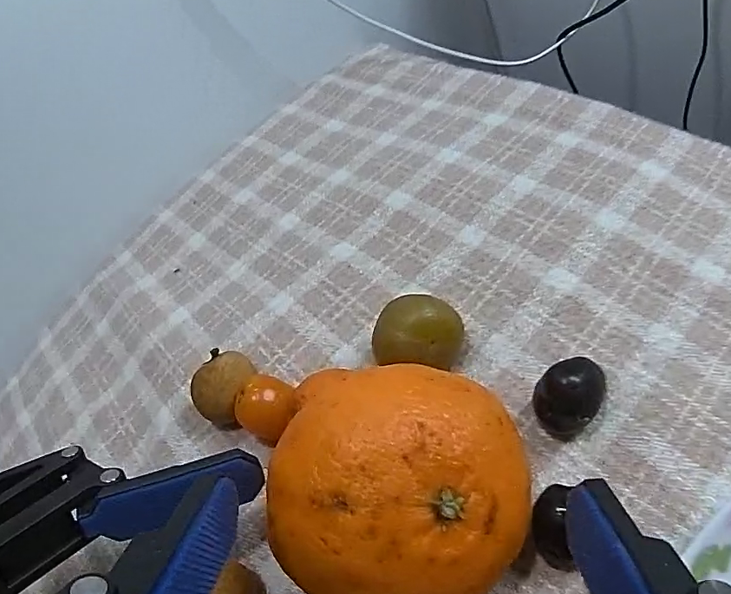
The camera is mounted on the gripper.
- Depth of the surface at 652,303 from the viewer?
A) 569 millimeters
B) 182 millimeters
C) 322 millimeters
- B
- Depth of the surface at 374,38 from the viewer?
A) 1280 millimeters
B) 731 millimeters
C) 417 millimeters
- C
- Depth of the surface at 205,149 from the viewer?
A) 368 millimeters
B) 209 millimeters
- A
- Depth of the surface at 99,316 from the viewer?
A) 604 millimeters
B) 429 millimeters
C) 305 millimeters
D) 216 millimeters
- C
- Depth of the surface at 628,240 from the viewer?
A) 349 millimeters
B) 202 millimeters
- B
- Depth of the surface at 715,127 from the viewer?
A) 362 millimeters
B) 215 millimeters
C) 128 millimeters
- A
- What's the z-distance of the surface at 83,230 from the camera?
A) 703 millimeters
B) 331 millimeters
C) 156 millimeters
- B
